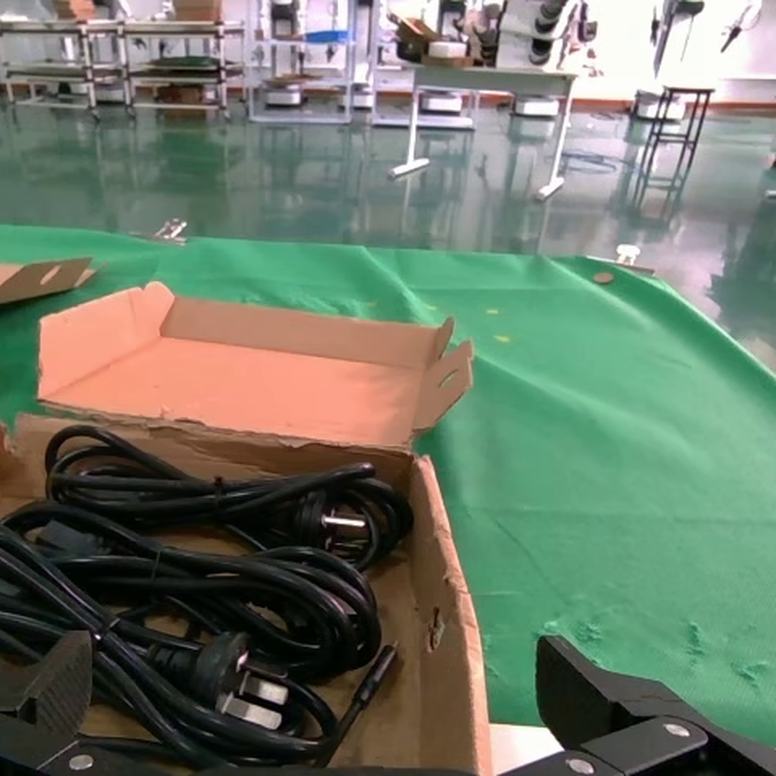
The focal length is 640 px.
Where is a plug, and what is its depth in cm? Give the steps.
Position in the image: (217, 678)
Opposite edges: (160, 647), (289, 693)
Size in the image = √((289 − 160)² + (693 − 647)²) = 137 px
Real size ≈ 5.4 cm
Depth = focal length × real size ÷ size in the image = 640 × 5.4 ÷ 137 = 25.2 cm
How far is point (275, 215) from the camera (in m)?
3.027
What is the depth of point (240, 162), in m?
3.774
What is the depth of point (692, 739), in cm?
9.5
